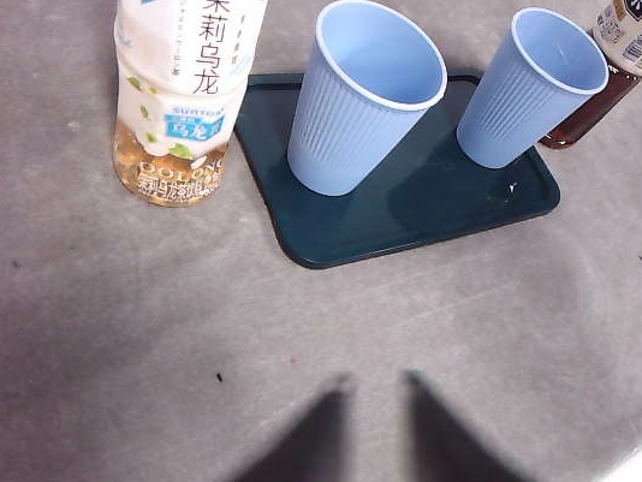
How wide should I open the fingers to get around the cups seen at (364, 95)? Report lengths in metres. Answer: My estimate is 0.075 m.
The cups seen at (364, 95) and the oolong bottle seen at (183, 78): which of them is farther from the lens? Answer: Farther: the cups
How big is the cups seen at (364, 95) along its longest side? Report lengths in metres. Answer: 0.122 m.
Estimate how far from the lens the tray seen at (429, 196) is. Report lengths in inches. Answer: Looks like 16.9 in.
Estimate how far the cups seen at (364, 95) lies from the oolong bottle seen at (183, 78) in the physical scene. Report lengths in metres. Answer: Close to 0.093 m.
